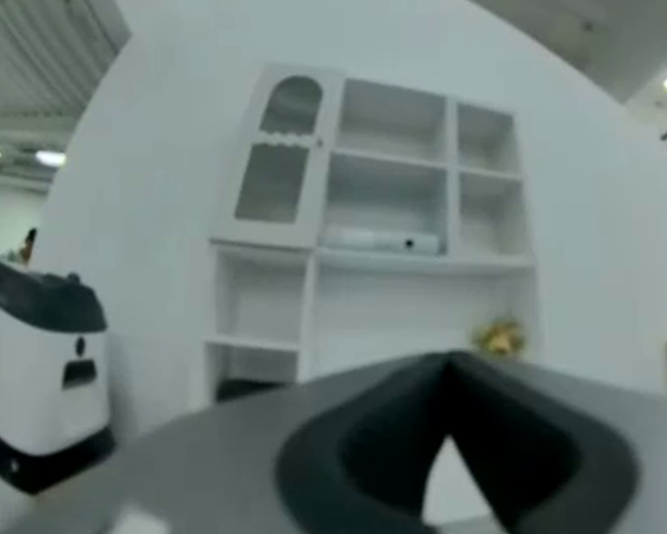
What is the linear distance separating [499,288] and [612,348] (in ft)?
2.085

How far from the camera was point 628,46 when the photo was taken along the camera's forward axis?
2484 mm

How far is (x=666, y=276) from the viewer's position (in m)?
0.974

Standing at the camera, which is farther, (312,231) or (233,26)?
(233,26)

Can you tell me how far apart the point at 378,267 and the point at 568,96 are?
5.178 ft

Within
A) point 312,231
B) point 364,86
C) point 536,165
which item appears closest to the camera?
point 312,231

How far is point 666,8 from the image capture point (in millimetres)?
1555

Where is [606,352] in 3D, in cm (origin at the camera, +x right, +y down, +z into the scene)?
(111.0, 43.9, 93.7)

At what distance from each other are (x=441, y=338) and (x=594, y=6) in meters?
5.862

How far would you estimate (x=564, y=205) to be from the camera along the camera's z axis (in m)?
1.060

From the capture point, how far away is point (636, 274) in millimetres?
986

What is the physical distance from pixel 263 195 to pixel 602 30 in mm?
6283

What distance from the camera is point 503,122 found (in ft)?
3.143

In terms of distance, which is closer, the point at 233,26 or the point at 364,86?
the point at 364,86

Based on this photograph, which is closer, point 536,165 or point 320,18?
point 536,165

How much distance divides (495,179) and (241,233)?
822 millimetres

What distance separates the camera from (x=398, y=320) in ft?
3.380

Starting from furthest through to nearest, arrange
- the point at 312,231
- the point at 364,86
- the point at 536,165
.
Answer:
the point at 536,165 → the point at 364,86 → the point at 312,231

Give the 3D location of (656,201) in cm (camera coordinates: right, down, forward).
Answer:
(185.6, -30.8, 105.6)

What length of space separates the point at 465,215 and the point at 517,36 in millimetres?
1422

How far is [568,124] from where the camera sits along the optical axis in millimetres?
1153

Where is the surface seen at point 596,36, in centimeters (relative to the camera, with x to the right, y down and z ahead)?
(436.9, -406.1, 286.4)

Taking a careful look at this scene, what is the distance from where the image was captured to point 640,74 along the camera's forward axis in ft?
8.075
